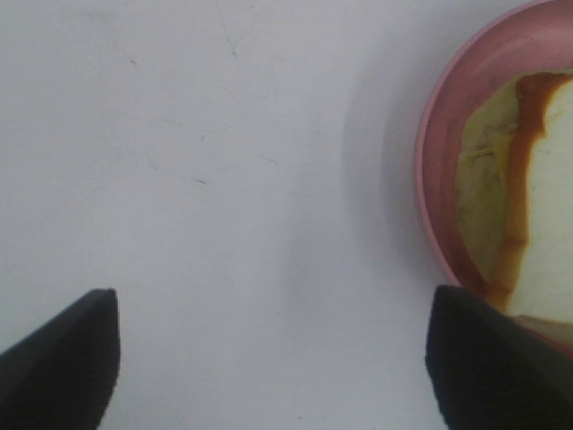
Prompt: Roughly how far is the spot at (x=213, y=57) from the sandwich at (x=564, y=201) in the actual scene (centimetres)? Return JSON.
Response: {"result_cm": 20.9}

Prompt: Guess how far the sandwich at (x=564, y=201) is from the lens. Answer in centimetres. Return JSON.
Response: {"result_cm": 26.6}

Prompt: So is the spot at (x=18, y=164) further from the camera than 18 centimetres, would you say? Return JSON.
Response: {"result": true}

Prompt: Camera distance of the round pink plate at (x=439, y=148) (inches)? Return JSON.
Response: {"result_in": 11.9}

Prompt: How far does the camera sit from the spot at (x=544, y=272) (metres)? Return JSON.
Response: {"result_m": 0.264}

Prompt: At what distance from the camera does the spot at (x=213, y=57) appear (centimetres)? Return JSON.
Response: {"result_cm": 30.9}

